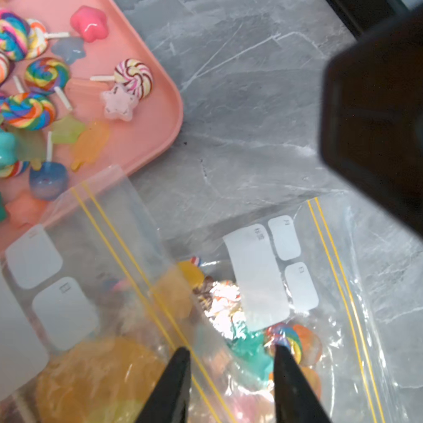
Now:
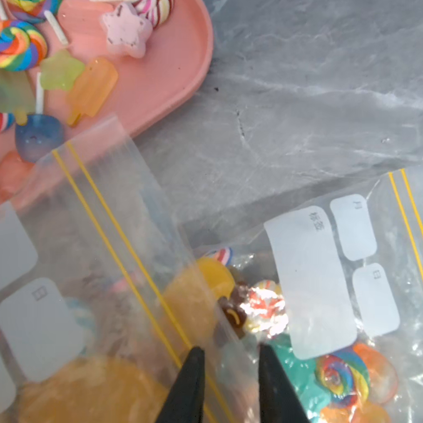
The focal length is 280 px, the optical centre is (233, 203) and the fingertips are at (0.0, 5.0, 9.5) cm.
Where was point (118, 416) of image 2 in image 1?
[122, 375]
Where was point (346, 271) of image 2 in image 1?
[280, 268]
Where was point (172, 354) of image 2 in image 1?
[161, 330]
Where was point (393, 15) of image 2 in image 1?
[305, 94]
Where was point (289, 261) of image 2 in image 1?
[241, 262]
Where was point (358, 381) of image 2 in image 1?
[293, 346]
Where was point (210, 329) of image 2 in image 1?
[188, 312]
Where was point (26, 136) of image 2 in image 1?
[39, 179]
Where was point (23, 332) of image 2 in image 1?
[53, 315]
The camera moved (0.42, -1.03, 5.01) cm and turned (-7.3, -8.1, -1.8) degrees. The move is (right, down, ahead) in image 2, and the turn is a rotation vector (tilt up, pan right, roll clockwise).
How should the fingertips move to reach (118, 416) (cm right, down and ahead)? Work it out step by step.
Same point in image 1: (122, 375)
Lens distortion: small
Corrected for the turn = (122, 375) rotated by (7.3, 8.1, 1.8) degrees = (167, 321)
Disparity in y = 321 - 416 = -95 px
Pixels from centre = 321 - 203 = 118 px
Depth = (focal length * move down - pixels from centre * move ahead) / disparity = (280 * (-1.03) - 118 * 5.01) / (-95) = (-288.4 - 591.18) / (-95) = -879.58 / (-95) = 9.3 cm
Right of the camera ~ -3.8 cm
Down from the camera ~ 6.6 cm
From the fingertips = (right, down, depth) - fingertips = (-3.8, 6.6, 9.3) - (0.0, 5.0, 9.5) = (-3.8, 1.6, -0.2) cm
Between the fingers? maybe
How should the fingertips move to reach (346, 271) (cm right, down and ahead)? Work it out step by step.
Same point in image 1: (280, 268)
Lens distortion: small
Corrected for the turn = (280, 268) rotated by (7.3, 8.1, 1.8) degrees = (319, 235)
Disparity in y = 235 - 271 = -36 px
Pixels from centre = 235 - 203 = 32 px
Depth = (focal length * move down - pixels from centre * move ahead) / disparity = (280 * (-1.03) - 32 * 5.01) / (-36) = (-288.4 - 160.32) / (-36) = -448.72 / (-36) = 12.5 cm
Right of the camera ~ 5.0 cm
Down from the camera ~ 2.8 cm
From the fingertips = (right, down, depth) - fingertips = (5.0, 2.8, 12.5) - (0.0, 5.0, 9.5) = (5.0, -2.2, 3.0) cm
Between the fingers? no
